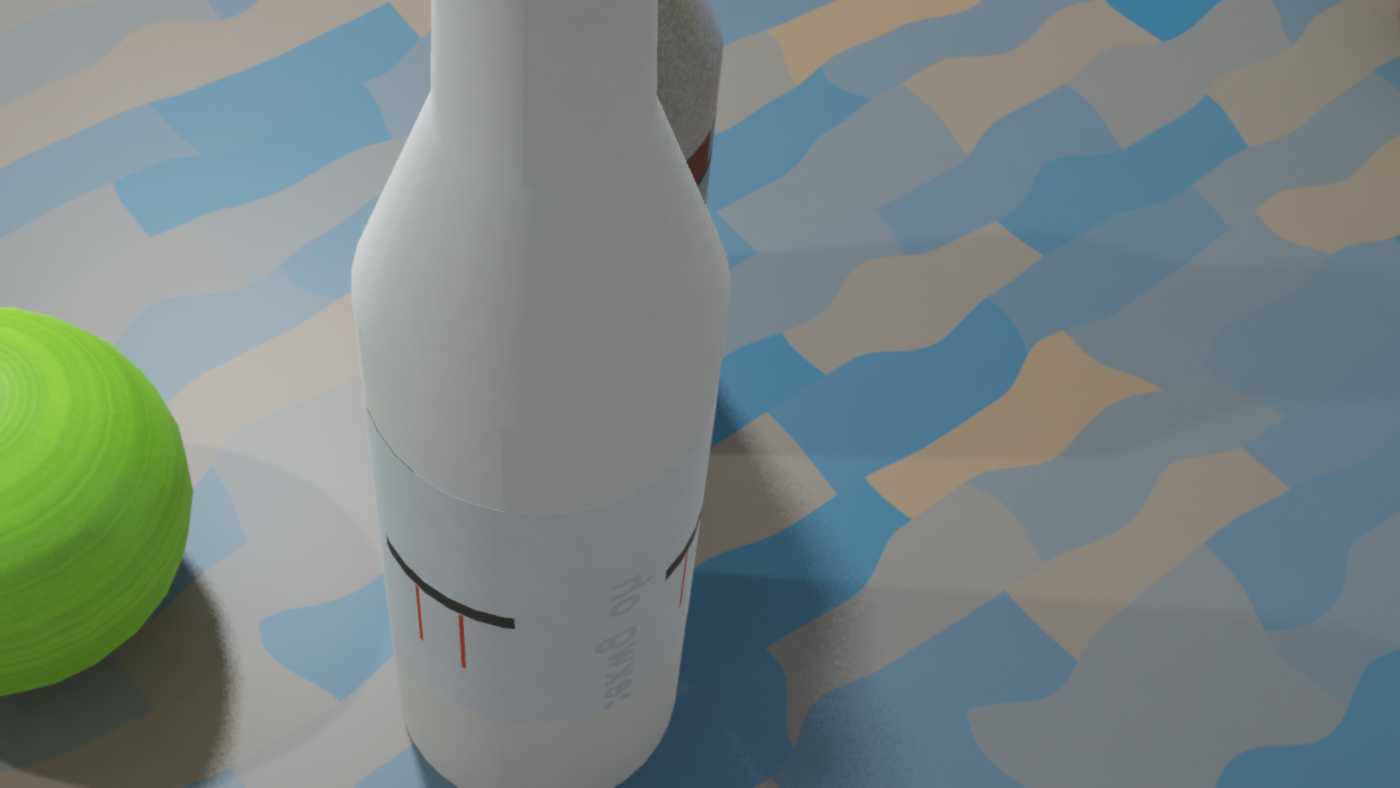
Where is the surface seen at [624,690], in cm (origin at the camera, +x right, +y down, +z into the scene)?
(-1.4, 5.7, 36.8)

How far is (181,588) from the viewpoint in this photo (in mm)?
423

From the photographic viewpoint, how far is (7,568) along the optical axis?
0.356 meters

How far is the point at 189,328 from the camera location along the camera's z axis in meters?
0.465

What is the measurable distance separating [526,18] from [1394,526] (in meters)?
0.296

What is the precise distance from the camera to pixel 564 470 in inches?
11.67

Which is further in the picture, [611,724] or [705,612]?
[705,612]

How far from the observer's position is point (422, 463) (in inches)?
12.00

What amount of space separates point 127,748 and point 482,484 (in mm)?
144

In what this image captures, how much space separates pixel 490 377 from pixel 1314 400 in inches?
10.51

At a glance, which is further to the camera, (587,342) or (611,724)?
(611,724)

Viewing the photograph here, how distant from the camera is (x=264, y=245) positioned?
48.1cm

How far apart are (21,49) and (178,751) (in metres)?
0.214

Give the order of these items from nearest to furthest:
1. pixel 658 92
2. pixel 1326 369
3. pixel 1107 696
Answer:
pixel 658 92, pixel 1107 696, pixel 1326 369

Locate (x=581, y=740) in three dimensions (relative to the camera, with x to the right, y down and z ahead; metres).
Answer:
(-0.023, 0.068, 0.377)

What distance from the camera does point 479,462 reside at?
29.6cm

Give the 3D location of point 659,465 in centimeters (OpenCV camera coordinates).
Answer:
(-0.7, 1.1, 30.8)

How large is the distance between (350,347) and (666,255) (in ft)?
0.656

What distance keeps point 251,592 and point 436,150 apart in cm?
18.4

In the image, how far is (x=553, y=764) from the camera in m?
0.383

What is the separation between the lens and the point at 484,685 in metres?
0.357

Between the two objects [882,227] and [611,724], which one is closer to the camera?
[611,724]

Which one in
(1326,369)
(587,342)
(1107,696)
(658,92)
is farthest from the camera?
(1326,369)
